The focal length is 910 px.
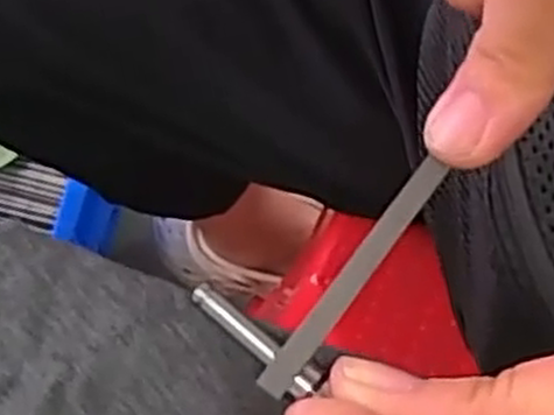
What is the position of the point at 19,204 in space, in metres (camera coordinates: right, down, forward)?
(-0.218, -0.002, 0.765)

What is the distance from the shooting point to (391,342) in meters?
0.47

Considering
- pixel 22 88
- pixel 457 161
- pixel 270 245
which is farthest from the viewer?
pixel 270 245

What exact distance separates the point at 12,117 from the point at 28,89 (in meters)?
0.03

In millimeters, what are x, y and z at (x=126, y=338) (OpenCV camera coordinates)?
(-26, 23, 159)

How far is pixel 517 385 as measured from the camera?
0.14 metres

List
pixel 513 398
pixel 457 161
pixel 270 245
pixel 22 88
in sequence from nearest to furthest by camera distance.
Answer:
pixel 513 398 → pixel 457 161 → pixel 22 88 → pixel 270 245

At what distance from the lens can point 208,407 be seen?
0.515 feet

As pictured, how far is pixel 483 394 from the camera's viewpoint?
14.4 cm

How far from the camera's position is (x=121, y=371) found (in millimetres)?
158

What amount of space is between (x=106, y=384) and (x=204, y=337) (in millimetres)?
19

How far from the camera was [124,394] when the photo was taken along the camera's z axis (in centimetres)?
15.8

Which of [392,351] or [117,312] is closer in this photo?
[117,312]

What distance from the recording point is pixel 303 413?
151 millimetres

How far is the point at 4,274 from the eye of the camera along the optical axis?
16.1cm

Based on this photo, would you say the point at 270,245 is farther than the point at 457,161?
Yes

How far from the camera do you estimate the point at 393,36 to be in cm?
42.3

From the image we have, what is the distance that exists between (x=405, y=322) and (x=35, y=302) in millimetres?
341

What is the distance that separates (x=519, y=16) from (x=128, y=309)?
0.09 meters

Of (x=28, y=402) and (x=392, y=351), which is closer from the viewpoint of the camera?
(x=28, y=402)

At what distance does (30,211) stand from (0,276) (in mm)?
620

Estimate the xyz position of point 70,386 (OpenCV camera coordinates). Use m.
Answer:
(-0.036, 0.031, 0.158)
